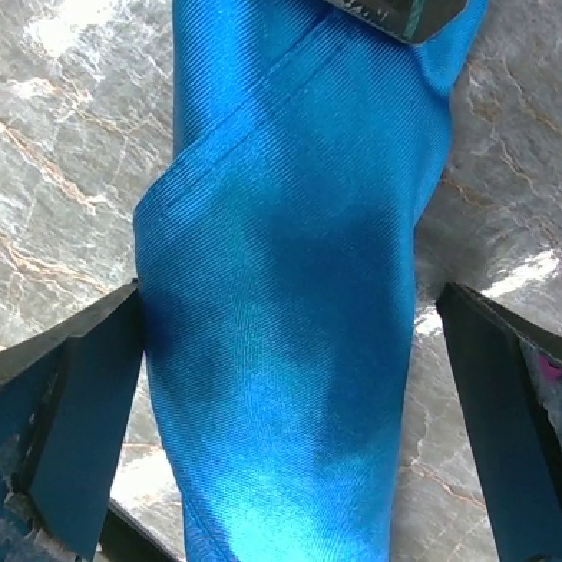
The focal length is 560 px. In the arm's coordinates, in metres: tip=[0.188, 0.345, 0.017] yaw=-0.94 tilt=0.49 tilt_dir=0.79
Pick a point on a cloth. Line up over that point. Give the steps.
Cloth: pixel (311, 121)
Where the gripper would land: (294, 297)
Gap right in the image ≈ 0.006 m
Gap up in the image ≈ 0.052 m
Image right, in the arm's axes = (cos(yaw), sin(yaw)) = (cos(-0.94), sin(-0.94)) = (0.590, -0.808)
Image up, in the arm's axes = (-sin(yaw), cos(yaw)) = (0.808, 0.590)
Move = gap right * image right + gap up * image up = 0.006 * (0.590, -0.808) + 0.052 * (0.808, 0.590) = (0.046, 0.026) m
Goal = tip + move = (0.188, 0.345) + (0.046, 0.026) = (0.234, 0.371) m
Length of the move = sqrt(0.046^2 + 0.026^2) = 0.053 m
Lined up before the move (within 0.02 m)? 0.053 >= 0.02, so no
